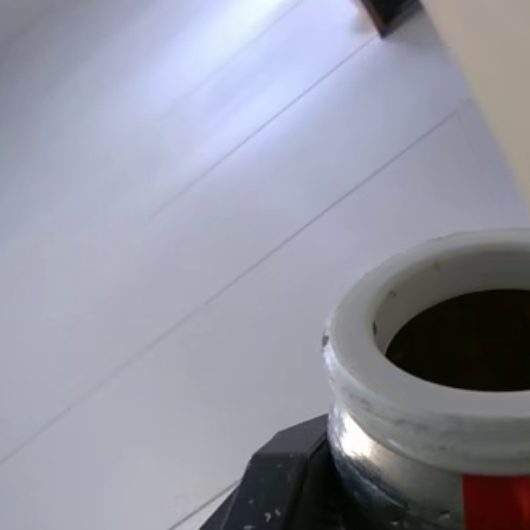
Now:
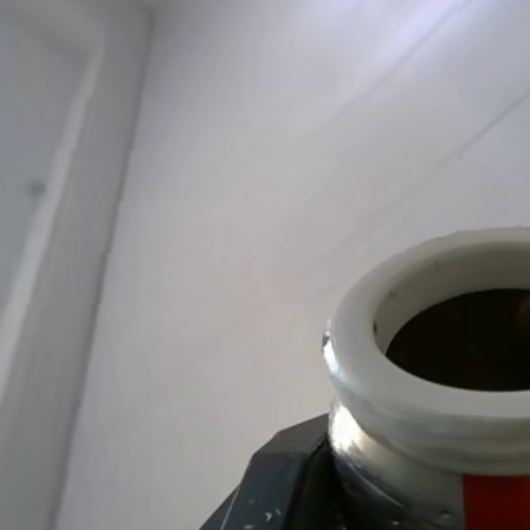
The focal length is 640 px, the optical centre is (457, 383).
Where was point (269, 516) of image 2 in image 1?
on the gripper
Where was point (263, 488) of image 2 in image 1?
on the gripper
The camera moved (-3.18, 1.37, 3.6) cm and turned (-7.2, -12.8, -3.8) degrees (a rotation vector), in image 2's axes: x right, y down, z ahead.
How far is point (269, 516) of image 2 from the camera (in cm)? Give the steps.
In image 1: it moves with the camera, so can't triangulate
Estimated depth: about 6.8 cm
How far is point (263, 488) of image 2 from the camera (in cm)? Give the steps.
In image 1: it moves with the camera, so can't triangulate
Estimated depth: about 7.2 cm
